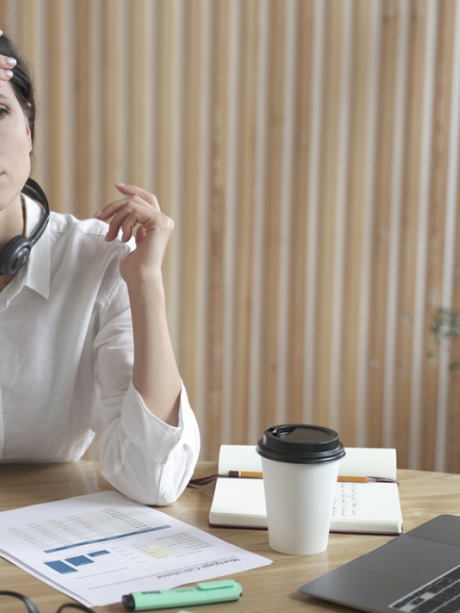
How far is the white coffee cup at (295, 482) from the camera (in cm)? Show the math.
Opposite edges: (300, 424), (300, 555)
Real size ≈ 15.8 cm
Apparent size = 555 − 424 = 131 px
Focal length ≈ 860 px
Distance from the camera = focal length × real size / apparent size = 860 × 15.8 / 131 = 103.7 cm
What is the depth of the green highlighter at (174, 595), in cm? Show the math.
Opposite edges: (122, 604), (242, 588)
Real size ≈ 12.7 cm
Apparent size = √((242 − 122)² + (604 − 588)²) = 121 px
Distance from the camera = focal length × real size / apparent size = 860 × 12.7 / 121 = 90.3 cm
